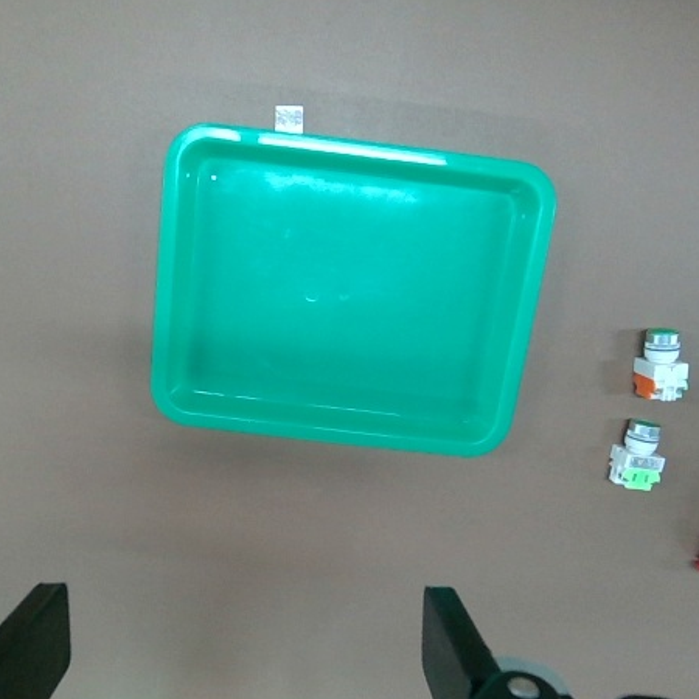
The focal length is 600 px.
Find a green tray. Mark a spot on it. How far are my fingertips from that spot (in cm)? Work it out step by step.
Where the fingertips would meet: at (248, 599), depth ≈ 16.4 cm
Green tray: at (163, 382), depth ≈ 54.3 cm
Ahead = object depth − fingertip depth = 54.3 − 16.4 = 37.9 cm
Right of the fingertips ≈ -10.0 cm
Down from the fingertips ≈ -5.2 cm
Total distance = √(ahead² + right² + down²) = √(37.9² + (-10.0)² + (-5.2)²) = 39.5 cm
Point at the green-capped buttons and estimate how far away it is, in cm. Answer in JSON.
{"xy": [636, 455], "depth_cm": 56.4}
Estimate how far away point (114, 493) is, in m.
0.60
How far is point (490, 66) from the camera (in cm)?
50.1
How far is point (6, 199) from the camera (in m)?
0.53
